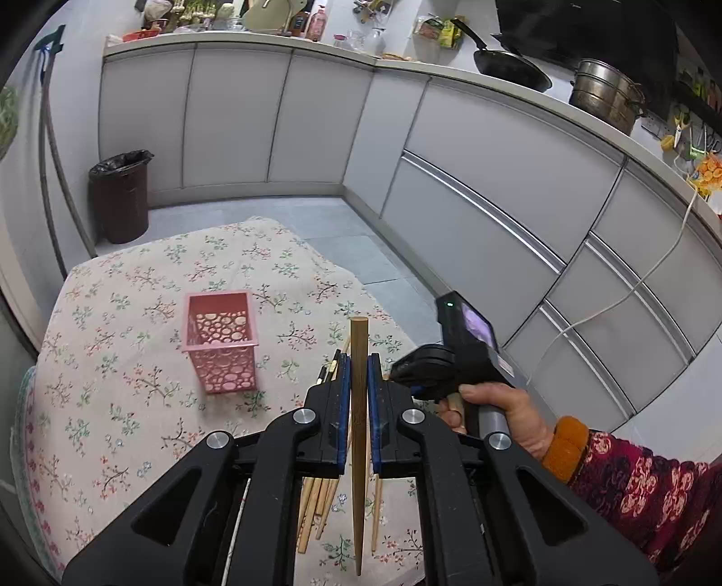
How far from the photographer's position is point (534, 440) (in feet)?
0.609

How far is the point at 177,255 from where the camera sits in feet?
1.391

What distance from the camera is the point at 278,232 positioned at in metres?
0.563

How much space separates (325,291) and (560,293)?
0.584 meters

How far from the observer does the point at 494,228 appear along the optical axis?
2.396ft

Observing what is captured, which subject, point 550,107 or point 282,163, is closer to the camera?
point 550,107

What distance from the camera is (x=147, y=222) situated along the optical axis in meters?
0.863

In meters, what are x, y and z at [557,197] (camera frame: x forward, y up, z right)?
(0.540, 0.245, 0.496)

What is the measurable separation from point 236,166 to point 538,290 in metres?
1.257

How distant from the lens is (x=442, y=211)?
2.916 feet

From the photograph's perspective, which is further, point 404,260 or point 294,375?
point 404,260

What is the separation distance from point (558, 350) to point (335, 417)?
2.463 feet

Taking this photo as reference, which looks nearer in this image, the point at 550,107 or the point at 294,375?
the point at 294,375

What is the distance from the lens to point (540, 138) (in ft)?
1.735

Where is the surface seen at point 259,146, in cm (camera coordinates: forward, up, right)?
(105.1, 66.1, -45.3)

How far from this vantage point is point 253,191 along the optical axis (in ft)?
3.936

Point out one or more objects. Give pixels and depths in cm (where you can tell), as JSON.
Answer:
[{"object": "dark bin", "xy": [120, 196]}, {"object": "wooden chopstick", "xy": [359, 433]}, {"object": "pink perforated holder", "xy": [221, 345], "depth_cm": 23.5}, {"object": "floral tablecloth", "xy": [136, 361], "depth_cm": 27.3}]

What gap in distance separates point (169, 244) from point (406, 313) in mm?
718
